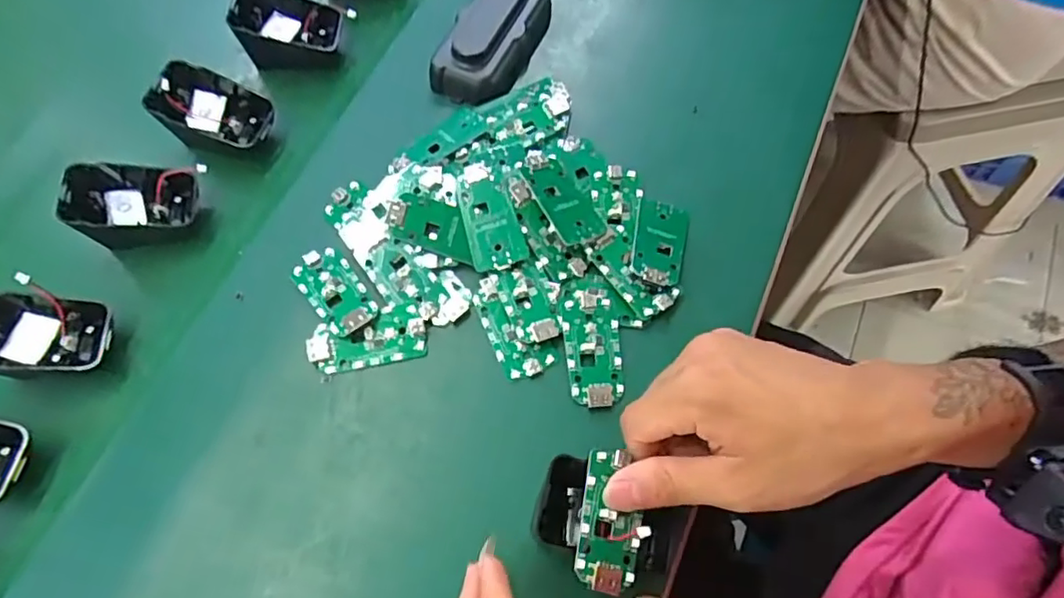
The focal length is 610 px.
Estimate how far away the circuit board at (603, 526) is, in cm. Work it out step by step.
Edge pixels: (621, 450), (598, 593)
Physical size ≈ 6.7 cm
Size in the image = √((621 − 598)² + (593 − 450)²) = 145 px
Distance from the camera = focal length × physical size / size in the image = 610 × 6.7 / 145 = 28.2 cm
